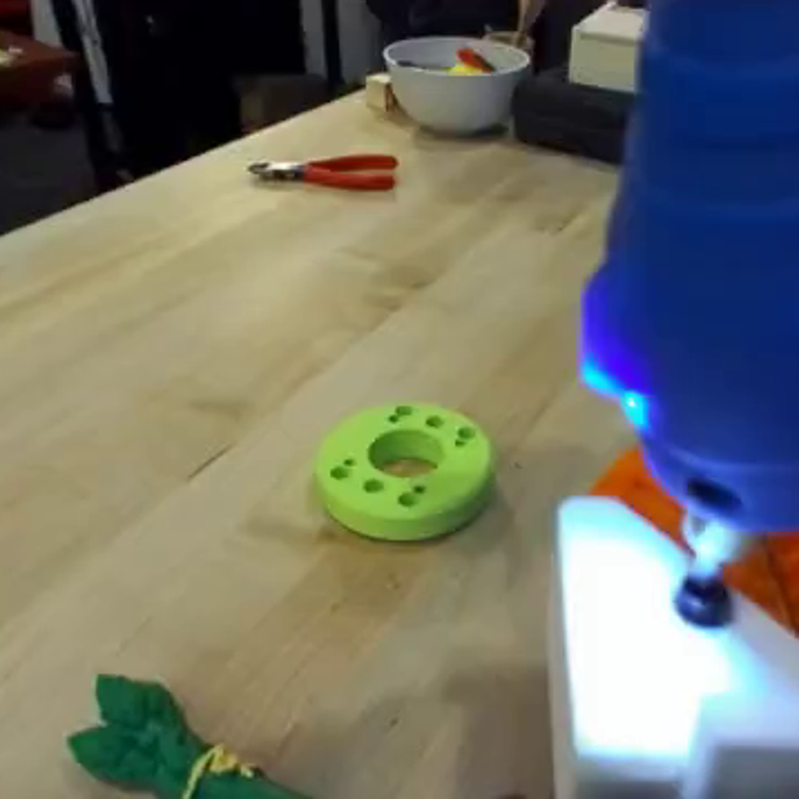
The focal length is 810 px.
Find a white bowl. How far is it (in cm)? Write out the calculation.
Position in the image: (456, 81)
Endpoints: (391, 85), (514, 85)
Size in pixels = 514 - 391 = 123 px
Physical size ≈ 12.5 cm
Distance from the camera = focal length · physical size / size in pixels = 810 · 12.5 / 123 = 82.3 cm
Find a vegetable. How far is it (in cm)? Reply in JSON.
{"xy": [170, 744], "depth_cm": 28.3}
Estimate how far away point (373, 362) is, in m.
0.509
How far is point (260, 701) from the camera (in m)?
0.317
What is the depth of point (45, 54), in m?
1.416
